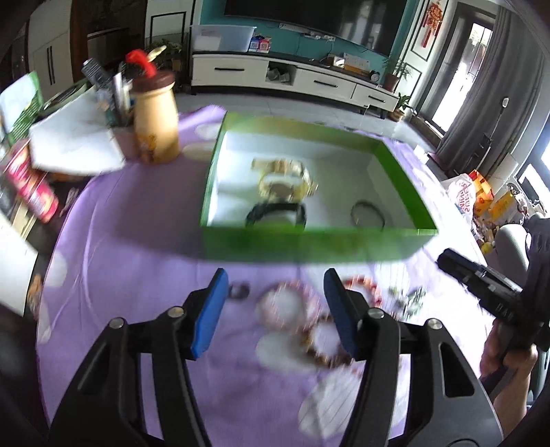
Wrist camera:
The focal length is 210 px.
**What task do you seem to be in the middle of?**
I seem to be sorting bracelets and other jewellery between the tabletop and an open container.

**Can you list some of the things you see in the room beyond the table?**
I can see a wall-mounted screen, a long white cabinet with drawers, potted plants, a grey curtain and a hanging red decoration.

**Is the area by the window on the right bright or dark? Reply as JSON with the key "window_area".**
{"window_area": "bright"}

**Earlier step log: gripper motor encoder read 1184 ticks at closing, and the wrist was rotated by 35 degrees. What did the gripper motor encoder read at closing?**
1184 ticks

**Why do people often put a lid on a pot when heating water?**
A lid keeps heat and steam in, so the water boils sooner.

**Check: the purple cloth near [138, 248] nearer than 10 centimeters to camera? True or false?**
False

